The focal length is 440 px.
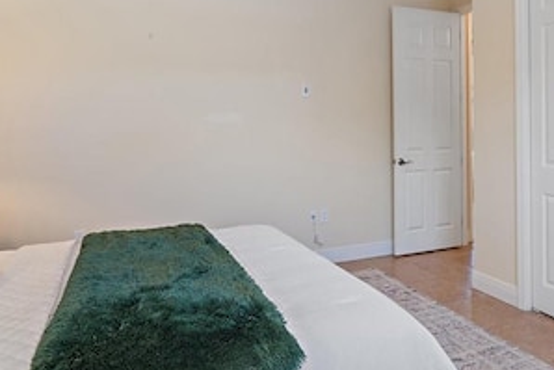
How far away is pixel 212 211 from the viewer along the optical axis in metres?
3.50

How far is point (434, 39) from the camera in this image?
12.5 feet

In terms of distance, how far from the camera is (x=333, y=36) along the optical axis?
3.68m

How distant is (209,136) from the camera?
136 inches

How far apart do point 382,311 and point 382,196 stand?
2.79m

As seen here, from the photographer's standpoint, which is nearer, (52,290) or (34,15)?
(52,290)

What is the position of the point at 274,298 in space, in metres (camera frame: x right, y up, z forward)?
(0.00, -0.35, 1.44)

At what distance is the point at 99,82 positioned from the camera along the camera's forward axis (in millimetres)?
3161

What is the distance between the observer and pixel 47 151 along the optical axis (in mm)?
3128

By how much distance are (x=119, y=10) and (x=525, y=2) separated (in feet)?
9.08

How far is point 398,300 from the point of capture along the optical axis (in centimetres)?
297

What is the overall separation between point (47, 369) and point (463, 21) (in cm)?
419

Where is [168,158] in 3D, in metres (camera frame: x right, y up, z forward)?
(-0.79, 0.22, 3.36)

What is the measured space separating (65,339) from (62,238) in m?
2.26

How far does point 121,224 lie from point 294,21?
209 cm

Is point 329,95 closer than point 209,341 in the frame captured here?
No

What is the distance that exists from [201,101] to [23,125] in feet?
3.91

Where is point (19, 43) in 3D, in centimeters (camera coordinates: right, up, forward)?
(-170, 97, 300)

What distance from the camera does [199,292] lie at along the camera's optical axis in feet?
4.60

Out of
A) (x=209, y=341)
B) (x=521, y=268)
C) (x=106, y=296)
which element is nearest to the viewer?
(x=209, y=341)

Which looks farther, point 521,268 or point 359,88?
point 359,88

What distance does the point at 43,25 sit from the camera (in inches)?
119

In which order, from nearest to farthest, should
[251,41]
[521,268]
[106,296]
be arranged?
[106,296]
[521,268]
[251,41]
